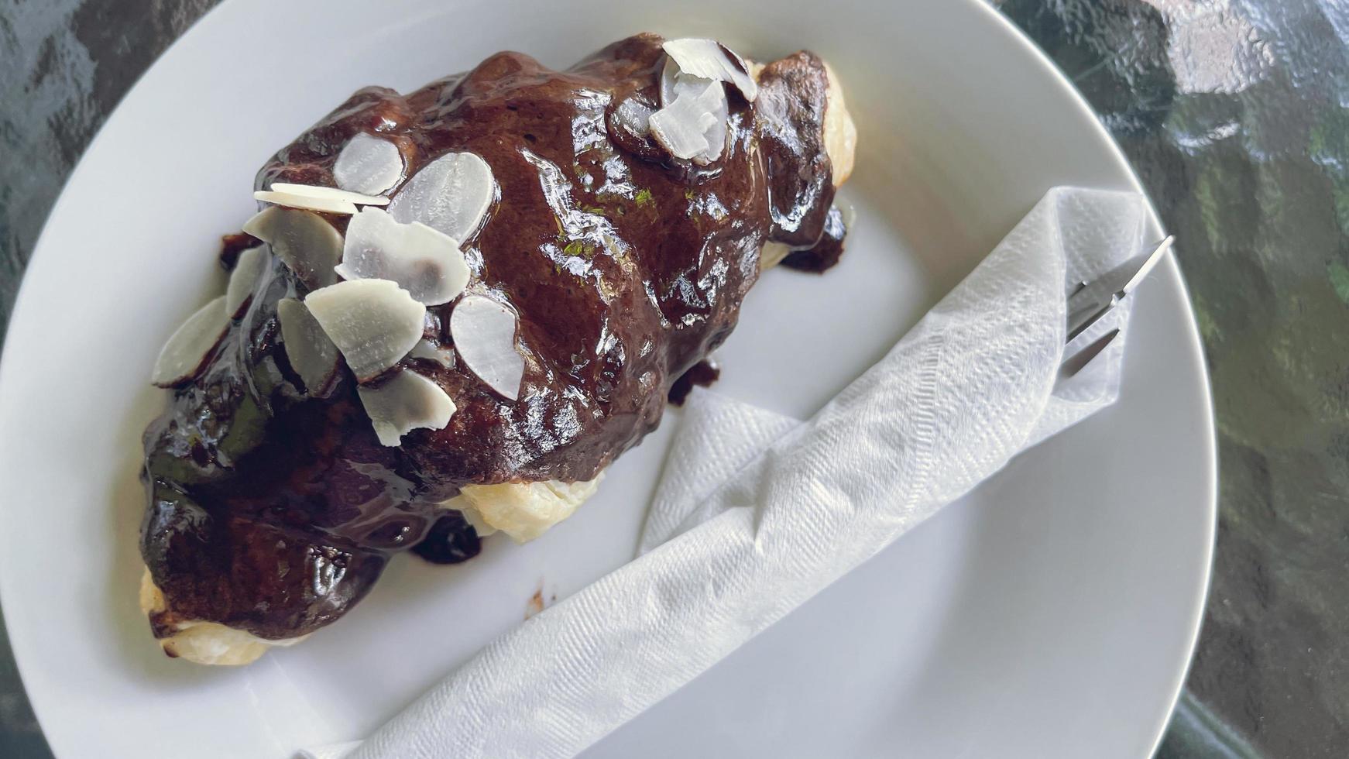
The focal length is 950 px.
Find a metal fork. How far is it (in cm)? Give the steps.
Location: (1103, 305)
Edge pixels: (1059, 380), (1168, 235)
Apparent size = sqrt((1168 - 1059)^2 + (380 - 235)^2) = 181 px
Real size ≈ 3.8 cm
Depth = focal length * real size / apparent size = 950 * 3.8 / 181 = 19.9 cm
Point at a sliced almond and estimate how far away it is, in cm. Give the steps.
Location: (403, 256)
Edge pixels: (347, 235), (467, 280)
Apparent size = sqrt((467 - 347)^2 + (280 - 235)^2) = 128 px
Real size ≈ 2.1 cm
Depth = focal length * real size / apparent size = 950 * 2.1 / 128 = 15.6 cm
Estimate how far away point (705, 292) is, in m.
0.176
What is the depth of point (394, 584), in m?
0.207
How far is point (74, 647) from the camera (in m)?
0.189
